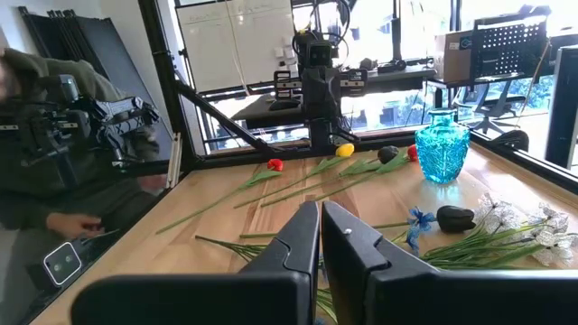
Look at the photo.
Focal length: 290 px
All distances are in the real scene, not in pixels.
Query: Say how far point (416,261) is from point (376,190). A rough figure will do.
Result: 49 cm
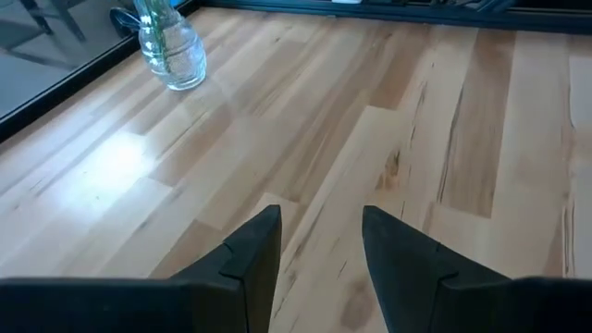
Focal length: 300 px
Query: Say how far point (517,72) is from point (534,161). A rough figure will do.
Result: 14 cm
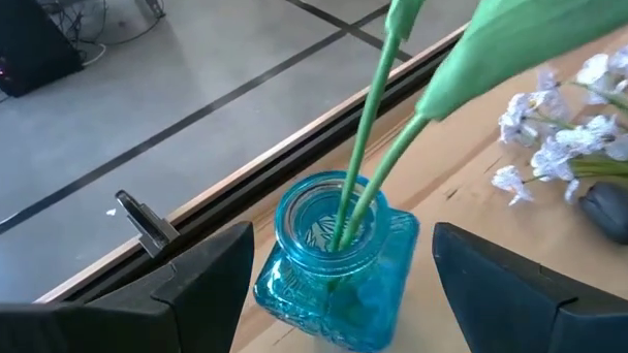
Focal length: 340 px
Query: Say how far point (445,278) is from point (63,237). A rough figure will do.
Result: 181 cm
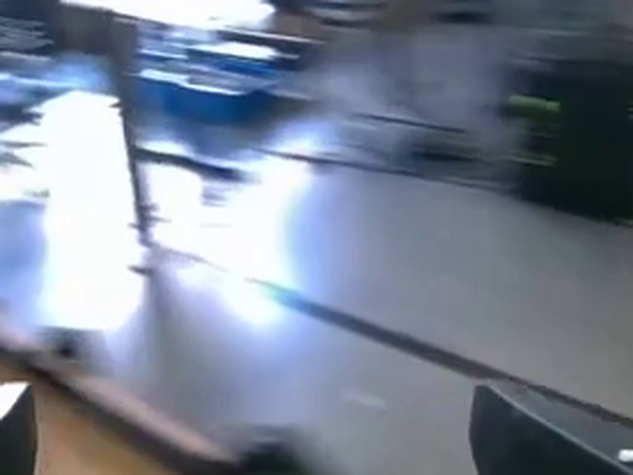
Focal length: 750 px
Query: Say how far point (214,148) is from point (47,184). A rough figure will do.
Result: 87 cm
